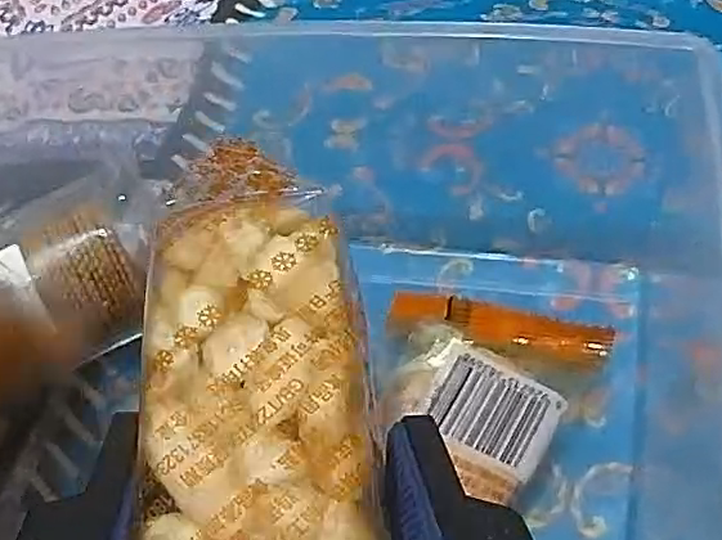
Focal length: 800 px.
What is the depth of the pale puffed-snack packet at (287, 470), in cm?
10.5
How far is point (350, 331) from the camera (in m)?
0.115
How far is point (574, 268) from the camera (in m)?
0.197
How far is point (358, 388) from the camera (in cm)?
10.9
